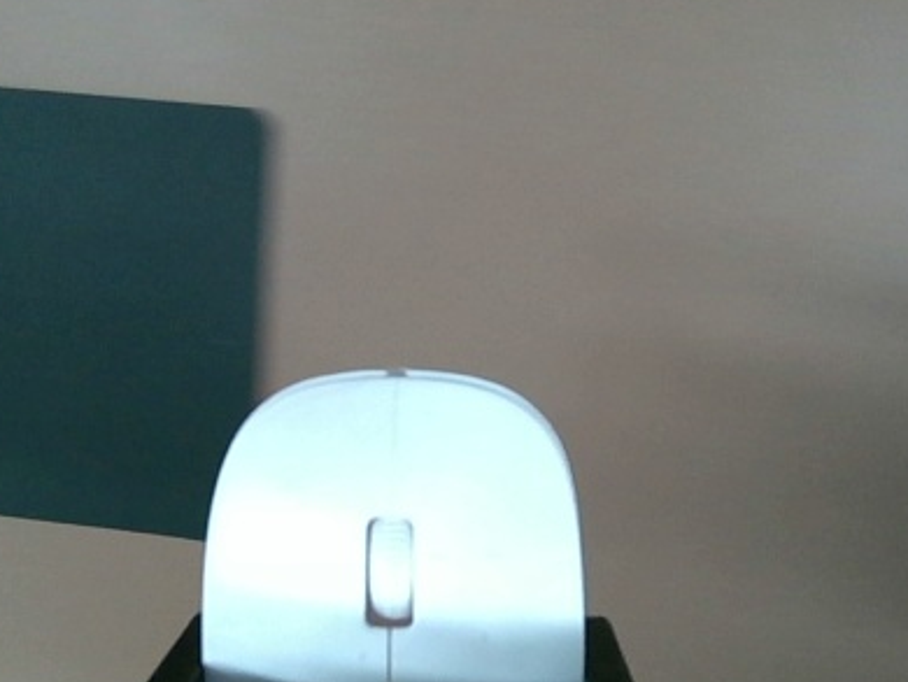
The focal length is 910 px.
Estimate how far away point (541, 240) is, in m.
0.401
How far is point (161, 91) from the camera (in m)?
0.396
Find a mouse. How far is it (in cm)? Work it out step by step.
Location: (394, 559)
Opposite edges: (203, 633), (580, 633)
Size in pixels = 580 − 203 = 377 px
Physical size ≈ 5.5 cm
Distance = focal length × physical size / size in pixels = 910 × 5.5 / 377 = 13.3 cm
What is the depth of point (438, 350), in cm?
41.5
